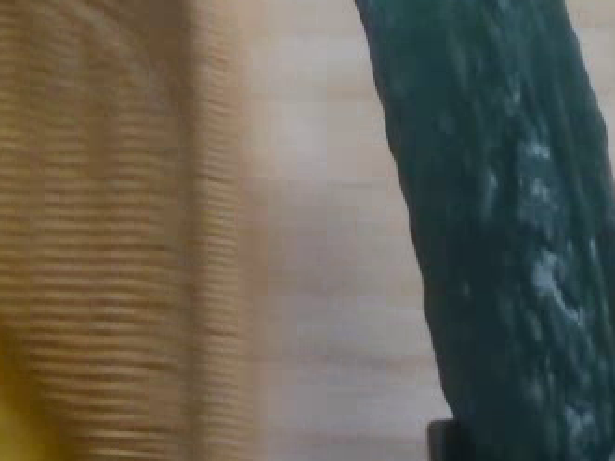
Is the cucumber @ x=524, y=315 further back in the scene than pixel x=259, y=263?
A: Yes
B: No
B
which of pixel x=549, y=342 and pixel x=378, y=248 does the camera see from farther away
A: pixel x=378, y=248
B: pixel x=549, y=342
A
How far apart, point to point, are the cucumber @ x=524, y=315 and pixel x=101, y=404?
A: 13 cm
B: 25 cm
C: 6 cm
B
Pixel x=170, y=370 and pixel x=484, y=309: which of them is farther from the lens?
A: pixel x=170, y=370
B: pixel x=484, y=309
A
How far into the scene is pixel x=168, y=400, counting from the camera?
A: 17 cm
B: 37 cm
B
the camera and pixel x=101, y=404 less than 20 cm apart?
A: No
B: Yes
A
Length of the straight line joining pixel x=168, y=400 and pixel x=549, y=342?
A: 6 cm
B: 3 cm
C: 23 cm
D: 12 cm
C
